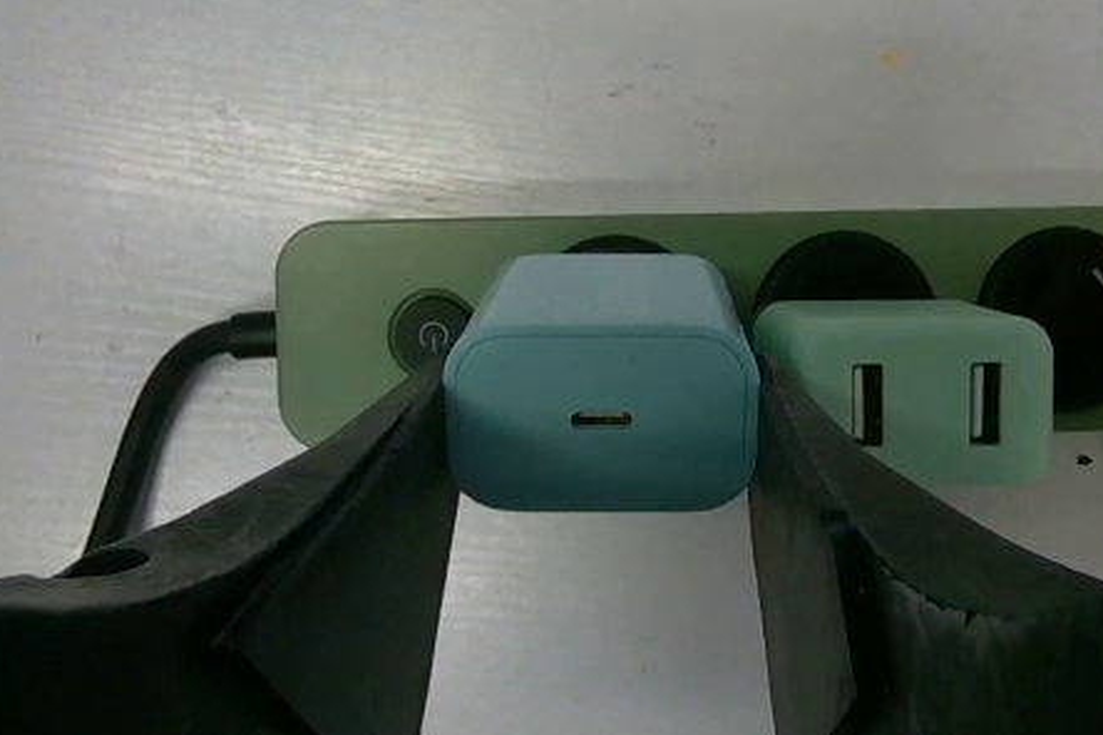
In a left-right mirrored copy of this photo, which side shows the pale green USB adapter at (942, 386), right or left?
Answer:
left
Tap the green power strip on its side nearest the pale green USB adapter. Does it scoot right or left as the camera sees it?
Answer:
left
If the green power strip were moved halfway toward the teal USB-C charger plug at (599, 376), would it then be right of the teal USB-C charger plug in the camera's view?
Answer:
no
